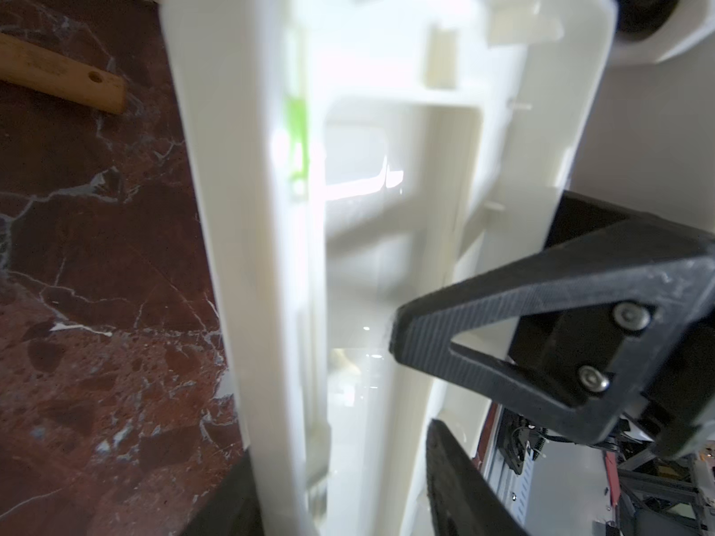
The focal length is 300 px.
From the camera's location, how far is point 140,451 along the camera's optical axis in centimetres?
18.0

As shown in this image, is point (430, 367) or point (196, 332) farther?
point (196, 332)

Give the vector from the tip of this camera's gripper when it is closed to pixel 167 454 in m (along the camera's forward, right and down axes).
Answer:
(0.093, -0.119, 0.060)

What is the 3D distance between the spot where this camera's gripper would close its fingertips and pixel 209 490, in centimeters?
16.8

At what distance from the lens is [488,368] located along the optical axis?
0.285 feet

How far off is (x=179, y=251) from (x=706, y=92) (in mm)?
261

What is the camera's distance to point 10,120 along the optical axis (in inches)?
6.63

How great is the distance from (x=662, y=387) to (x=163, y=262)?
0.843 feet

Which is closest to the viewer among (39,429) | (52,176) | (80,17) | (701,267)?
(701,267)

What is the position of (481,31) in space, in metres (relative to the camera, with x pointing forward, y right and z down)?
(0.072, 0.029, -0.053)

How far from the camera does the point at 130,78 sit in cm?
21.4

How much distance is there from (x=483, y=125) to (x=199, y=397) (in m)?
0.224

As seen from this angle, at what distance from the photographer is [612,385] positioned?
8.8 cm

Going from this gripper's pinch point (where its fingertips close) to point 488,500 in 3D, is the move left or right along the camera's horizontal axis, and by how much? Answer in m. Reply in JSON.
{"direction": "right", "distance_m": 0.029}

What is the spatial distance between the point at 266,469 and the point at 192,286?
18.3 centimetres

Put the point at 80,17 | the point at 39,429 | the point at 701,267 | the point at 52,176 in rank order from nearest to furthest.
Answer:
the point at 701,267, the point at 39,429, the point at 52,176, the point at 80,17

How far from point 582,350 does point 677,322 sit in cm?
2.2

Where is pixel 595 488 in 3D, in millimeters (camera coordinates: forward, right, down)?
(708, 551, 479)

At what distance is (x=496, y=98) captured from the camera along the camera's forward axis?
0.084m

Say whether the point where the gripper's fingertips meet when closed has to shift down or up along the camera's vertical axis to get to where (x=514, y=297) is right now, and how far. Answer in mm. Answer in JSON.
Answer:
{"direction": "up", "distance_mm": 43}

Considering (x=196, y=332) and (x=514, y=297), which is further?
(x=196, y=332)

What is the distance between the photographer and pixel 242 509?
0.210 feet

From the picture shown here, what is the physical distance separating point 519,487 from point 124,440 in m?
0.528

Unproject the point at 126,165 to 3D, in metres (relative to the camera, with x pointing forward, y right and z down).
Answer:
(0.202, -0.158, -0.066)

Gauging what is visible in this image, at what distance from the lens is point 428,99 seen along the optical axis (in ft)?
0.239

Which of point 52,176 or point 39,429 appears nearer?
point 39,429

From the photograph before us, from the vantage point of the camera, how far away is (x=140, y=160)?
20.9cm
